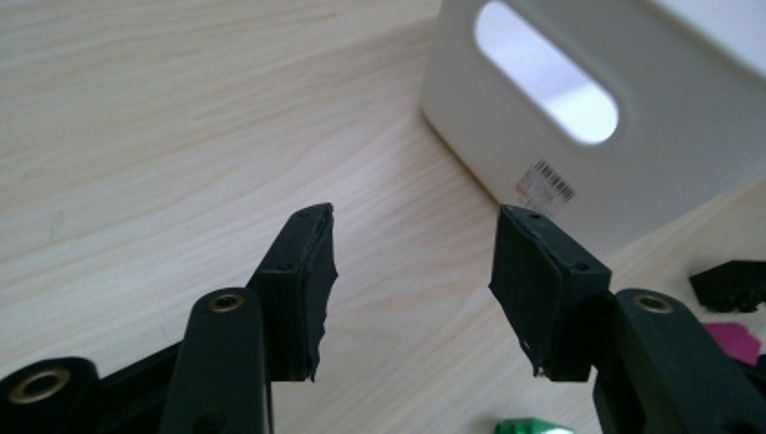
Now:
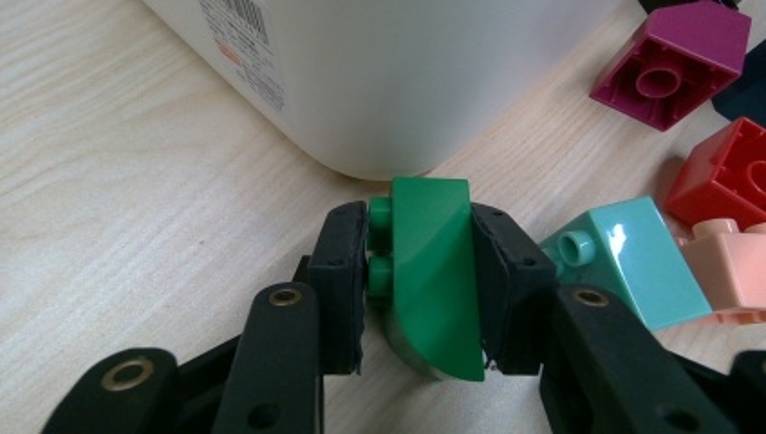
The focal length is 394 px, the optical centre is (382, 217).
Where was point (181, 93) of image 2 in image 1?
[384, 294]
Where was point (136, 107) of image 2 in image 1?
[357, 299]
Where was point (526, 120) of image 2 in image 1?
hidden
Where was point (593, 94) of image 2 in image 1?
hidden
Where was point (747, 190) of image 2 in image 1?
out of view
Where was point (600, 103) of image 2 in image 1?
hidden
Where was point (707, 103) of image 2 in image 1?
hidden
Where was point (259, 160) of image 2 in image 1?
[428, 355]
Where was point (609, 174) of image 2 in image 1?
hidden
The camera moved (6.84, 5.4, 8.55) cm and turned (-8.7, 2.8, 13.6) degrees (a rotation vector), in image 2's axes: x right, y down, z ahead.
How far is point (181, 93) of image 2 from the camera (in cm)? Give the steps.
In image 1: (384, 294)
Lens distortion: small
Corrected for the turn = (384, 294) rotated by (8.7, -2.8, -13.6) degrees = (376, 233)
Parallax in x = 376 − 181 = 195 px
Pixels from centre = 376 − 382 = -6 px
Depth = (focal length × move right − pixels from centre × move ahead) ÷ parallax = (394 × 6.84 − (-6) × 8.55) ÷ 195 = (2694.96 − (-51.3)) ÷ 195 = 2746.26 ÷ 195 = 14.1 cm
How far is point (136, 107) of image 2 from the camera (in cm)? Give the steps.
In image 1: (357, 299)
Lens distortion: small
Corrected for the turn = (357, 299) rotated by (8.7, -2.8, -13.6) degrees = (351, 244)
Parallax in x = 351 − 136 = 215 px
Pixels from centre = 351 − 382 = -31 px
Depth = (focal length × move right − pixels from centre × move ahead) ÷ parallax = (394 × 6.84 − (-31) × 8.55) ÷ 215 = (2694.96 − (-265.05)) ÷ 215 = 2960.01 ÷ 215 = 13.8 cm
